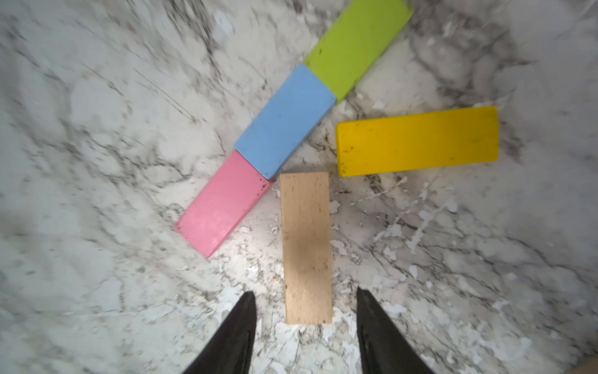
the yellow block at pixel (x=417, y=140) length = 0.092 metres
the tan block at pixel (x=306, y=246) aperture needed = 0.029 metres
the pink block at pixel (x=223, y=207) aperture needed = 0.029 metres
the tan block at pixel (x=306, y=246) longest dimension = 0.088 metres
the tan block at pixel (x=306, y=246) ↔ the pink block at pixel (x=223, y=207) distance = 0.054 metres
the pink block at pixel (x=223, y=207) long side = 0.059 metres
